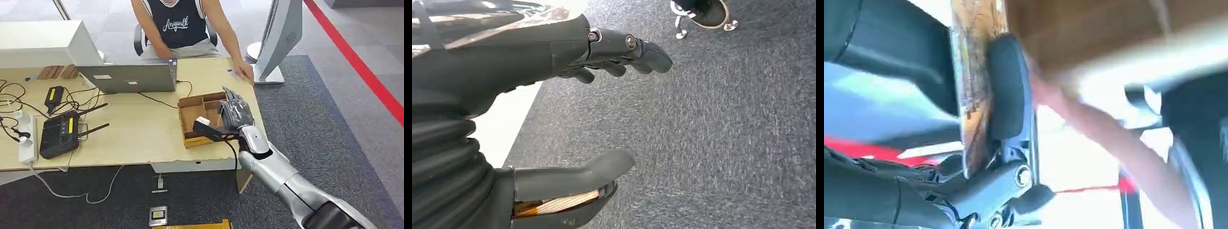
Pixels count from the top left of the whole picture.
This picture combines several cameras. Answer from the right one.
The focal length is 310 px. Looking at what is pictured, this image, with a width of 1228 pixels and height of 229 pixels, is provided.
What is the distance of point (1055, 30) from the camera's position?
0.209 m

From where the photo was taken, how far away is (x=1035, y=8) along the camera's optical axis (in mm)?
221

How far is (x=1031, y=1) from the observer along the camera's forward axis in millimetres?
225

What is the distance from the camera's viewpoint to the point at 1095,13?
0.649 feet

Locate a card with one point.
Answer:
(976, 20)

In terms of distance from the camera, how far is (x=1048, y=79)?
229 millimetres

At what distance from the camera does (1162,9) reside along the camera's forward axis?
0.676 feet

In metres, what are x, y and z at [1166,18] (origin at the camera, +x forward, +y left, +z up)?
(0.203, -0.088, 0.061)

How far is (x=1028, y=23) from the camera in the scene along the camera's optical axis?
22.1 centimetres

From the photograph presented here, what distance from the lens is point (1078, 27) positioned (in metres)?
0.201
